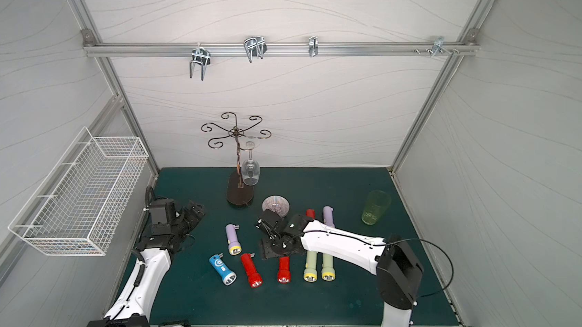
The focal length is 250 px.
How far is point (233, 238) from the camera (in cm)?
96.7
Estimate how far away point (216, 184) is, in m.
1.168
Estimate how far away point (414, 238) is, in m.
1.008
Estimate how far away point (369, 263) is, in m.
0.490
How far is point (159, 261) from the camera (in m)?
0.545
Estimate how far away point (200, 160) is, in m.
1.224
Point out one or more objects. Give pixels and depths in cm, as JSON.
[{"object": "red flashlight", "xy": [255, 279], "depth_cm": 86.2}, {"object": "blue flashlight", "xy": [227, 277], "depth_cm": 85.4}, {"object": "green translucent cup", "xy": [378, 200], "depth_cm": 98.4}, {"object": "clear wine glass", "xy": [249, 167], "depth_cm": 91.2}, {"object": "dark metal cup stand", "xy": [238, 134], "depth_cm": 91.8}]
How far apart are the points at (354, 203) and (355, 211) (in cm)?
4.4
